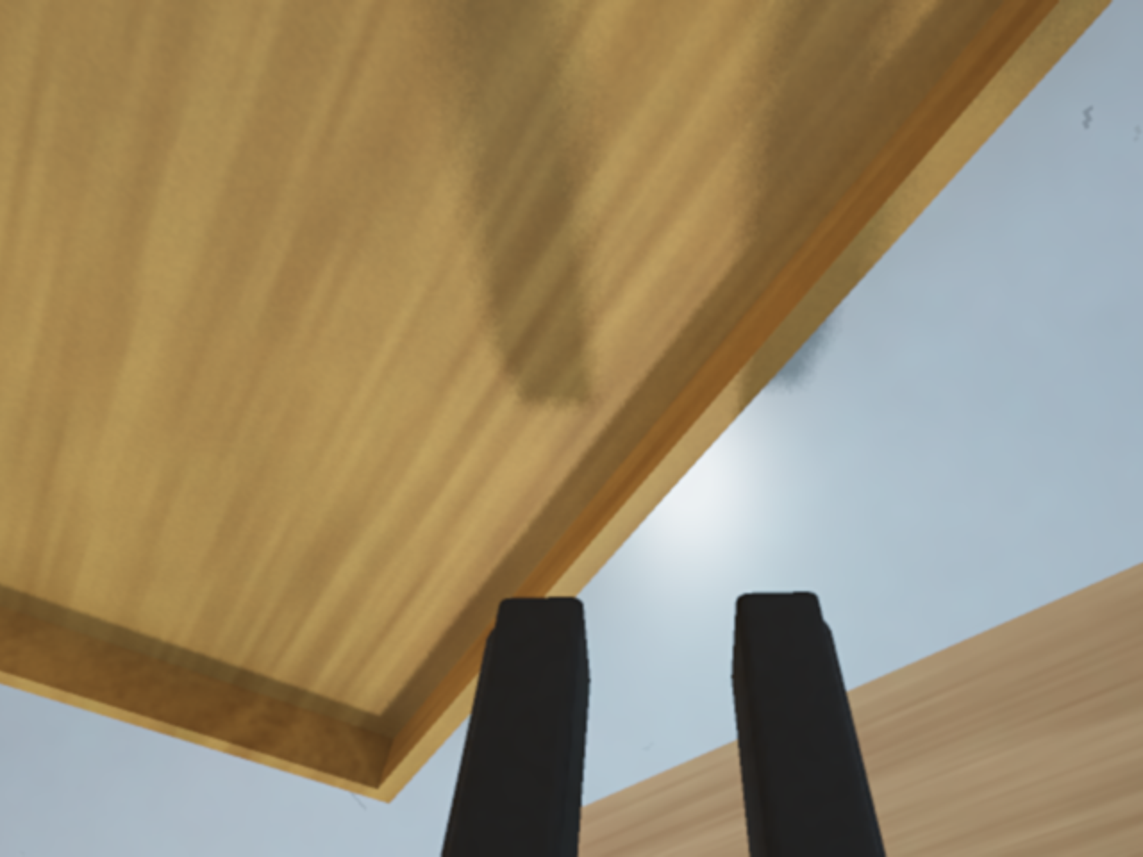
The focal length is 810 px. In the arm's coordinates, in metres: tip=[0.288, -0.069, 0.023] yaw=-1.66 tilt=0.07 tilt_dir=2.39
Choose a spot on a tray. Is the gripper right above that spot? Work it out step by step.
Tray: pixel (379, 318)
Spot straight below the gripper: (666, 482)
Gap right in the image ≈ -0.034 m
Gap up in the image ≈ 0.028 m
Image right, in the arm's axes = (cos(yaw), sin(yaw)) = (cos(-1.66), sin(-1.66)) = (-0.089, -0.996)
Image up, in the arm's axes = (-sin(yaw), cos(yaw)) = (0.996, -0.089)
Move = gap right × image right + gap up × image up = -0.034 × (-0.089, -0.996) + 0.028 × (0.996, -0.089) = (0.031, 0.031) m
Goal = tip + move = (0.288, -0.069) + (0.031, 0.031) = (0.319, -0.038) m
Length of the move = √(0.031² + 0.031²) = 0.044 m
Lined up (within 0.02 m)? 0.044 ≥ 0.02, so no
